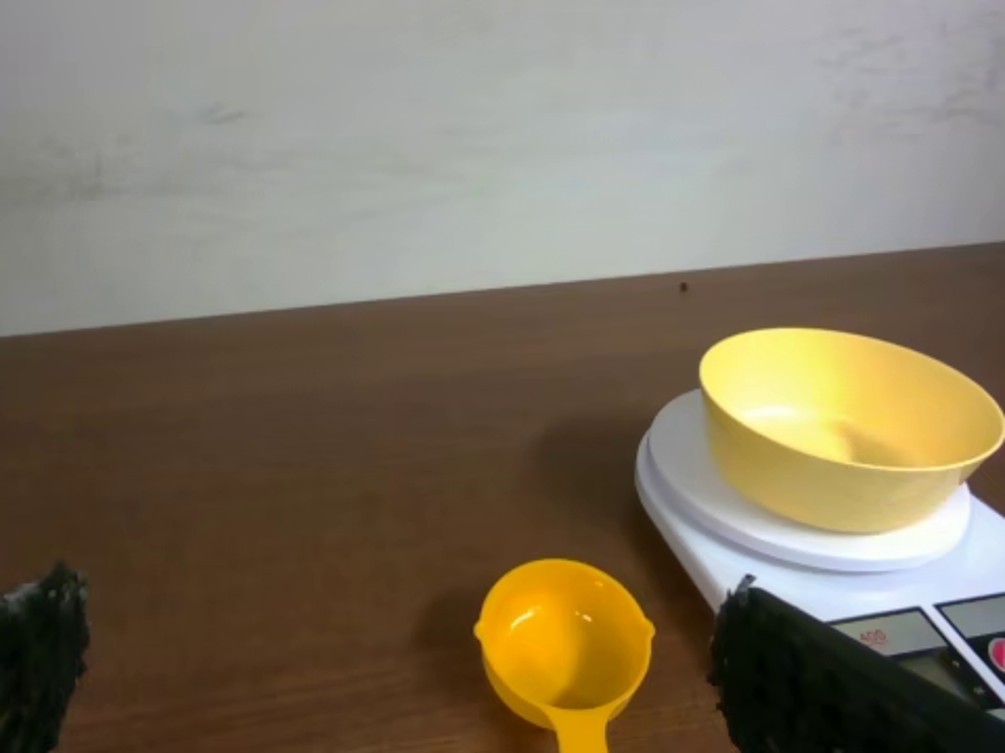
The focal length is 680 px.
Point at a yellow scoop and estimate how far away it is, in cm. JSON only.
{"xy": [562, 628], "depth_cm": 28.0}
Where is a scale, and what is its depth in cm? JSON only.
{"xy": [947, 588], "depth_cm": 28.2}
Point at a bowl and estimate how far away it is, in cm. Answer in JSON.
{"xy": [855, 427], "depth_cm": 34.9}
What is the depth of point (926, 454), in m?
0.313
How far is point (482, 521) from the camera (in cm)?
36.5
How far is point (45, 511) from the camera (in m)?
0.387
